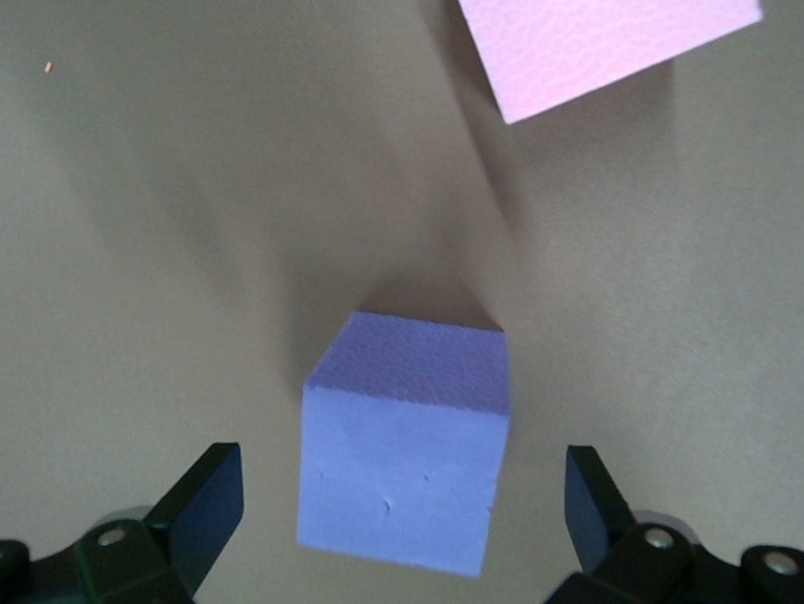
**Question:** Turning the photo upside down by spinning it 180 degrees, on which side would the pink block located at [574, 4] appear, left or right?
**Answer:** left

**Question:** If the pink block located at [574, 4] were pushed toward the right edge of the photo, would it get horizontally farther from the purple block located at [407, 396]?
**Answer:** yes

